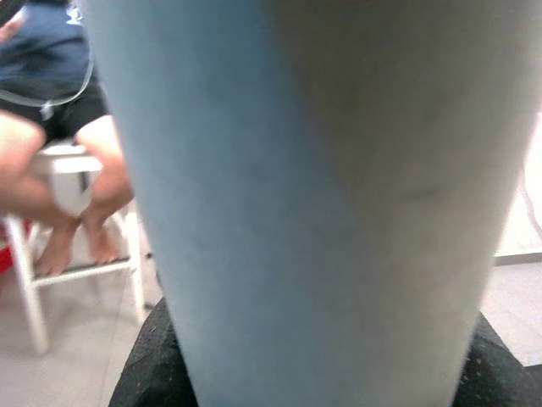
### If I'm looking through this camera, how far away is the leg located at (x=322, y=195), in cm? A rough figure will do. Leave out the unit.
5

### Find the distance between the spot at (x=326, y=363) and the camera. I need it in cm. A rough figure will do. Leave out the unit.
6

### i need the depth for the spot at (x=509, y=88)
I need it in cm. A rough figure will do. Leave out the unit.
5

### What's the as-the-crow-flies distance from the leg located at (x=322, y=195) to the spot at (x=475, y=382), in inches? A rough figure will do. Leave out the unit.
2

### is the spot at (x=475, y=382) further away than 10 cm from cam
no

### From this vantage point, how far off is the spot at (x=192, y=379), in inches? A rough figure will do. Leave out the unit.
3

